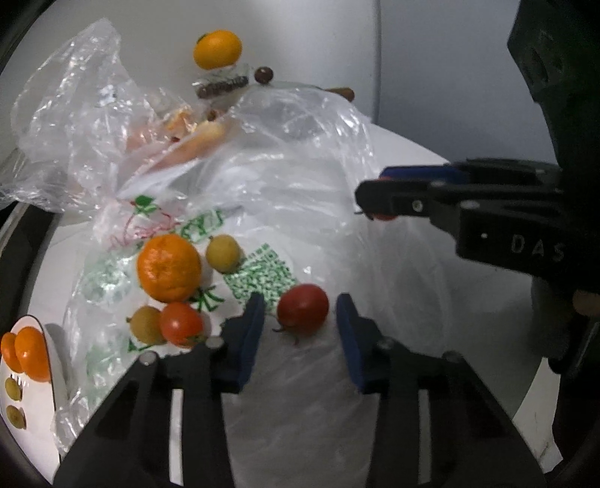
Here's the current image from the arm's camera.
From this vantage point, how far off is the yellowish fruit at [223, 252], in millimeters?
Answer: It's about 144 millimeters away.
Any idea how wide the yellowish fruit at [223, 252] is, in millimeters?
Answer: I'd put it at 26 millimeters.
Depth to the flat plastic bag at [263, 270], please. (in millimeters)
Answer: Roughly 156 millimeters.
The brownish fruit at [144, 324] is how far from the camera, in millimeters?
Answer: The brownish fruit at [144, 324] sits about 108 millimeters away.
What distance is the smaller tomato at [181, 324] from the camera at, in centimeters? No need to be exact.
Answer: Around 11 centimeters.
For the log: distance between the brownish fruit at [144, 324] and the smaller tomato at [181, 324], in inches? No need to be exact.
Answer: Straight line: 1 inch.
